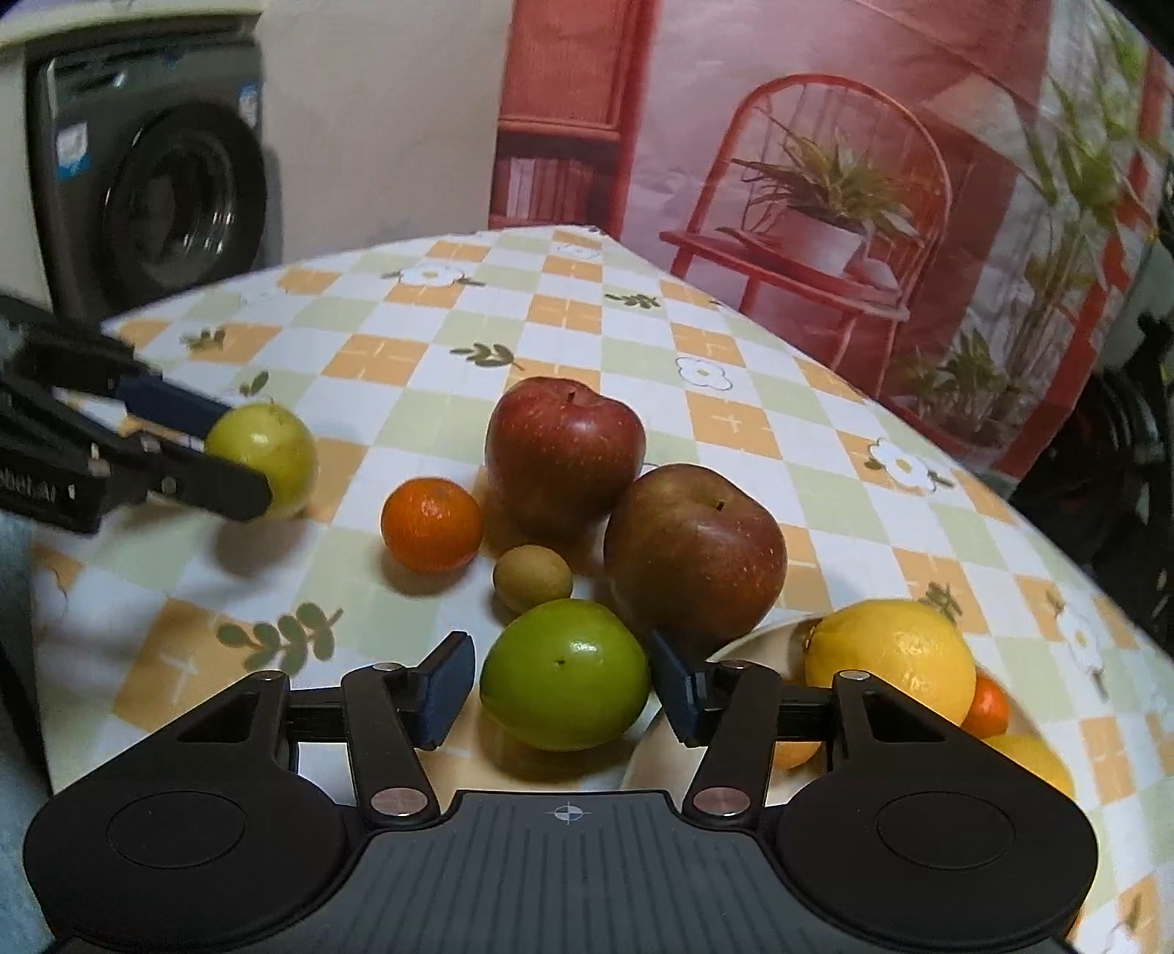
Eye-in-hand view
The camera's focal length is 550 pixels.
- Compare the depth of the small orange fruit near (430, 521) and the yellow-green fruit near (899, 641); which is closer to the camera?
- the yellow-green fruit
- What's the actual width across the small orange fruit near (430, 521) in centimeters? Roughly is fine. Spell it out.
- four centimetres
- If I drew a straight line from the yellow-green fruit near (899, 641) to the small orange fruit near (430, 521), how long would it be in centimeters? Roughly is fine. Spell it out.
- sixteen centimetres
